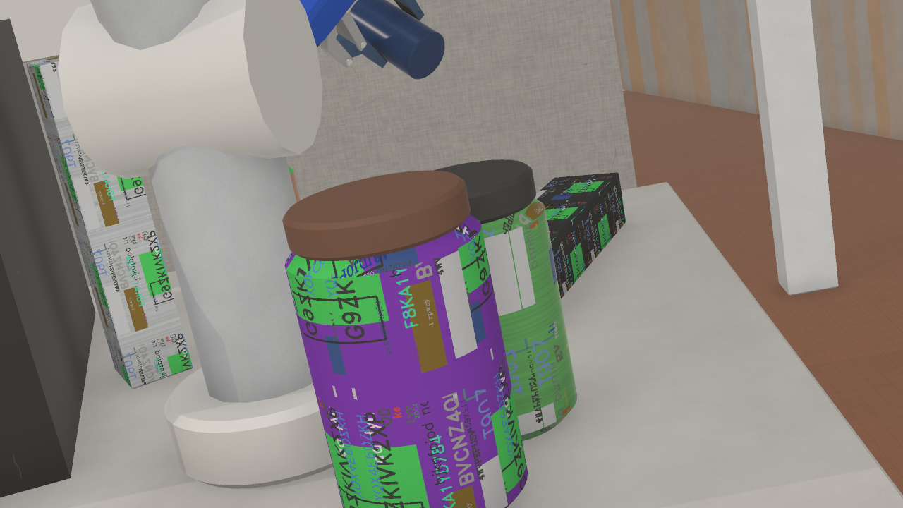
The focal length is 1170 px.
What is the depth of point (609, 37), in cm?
120.5
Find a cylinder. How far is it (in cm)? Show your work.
Location: (399, 37)
Endpoints: (382, 55), (409, 15)
Apparent span = sqrt((409 - 382)^2 + (55 - 15)^2) = 48 px
Real span: about 3.3 cm
Distance = focal length * real span / apparent span = 1170 * 3.3 / 48 = 80.4 cm
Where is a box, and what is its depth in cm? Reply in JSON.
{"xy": [115, 248], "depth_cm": 68.1}
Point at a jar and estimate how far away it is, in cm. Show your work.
Location: (405, 343)
Endpoints: (309, 366), (500, 330)
Apparent span = sqrt((500 - 309)^2 + (366 - 330)^2) = 194 px
Real span: about 7.7 cm
Distance = focal length * real span / apparent span = 1170 * 7.7 / 194 = 46.4 cm
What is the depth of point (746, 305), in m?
0.644
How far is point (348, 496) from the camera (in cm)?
47.4
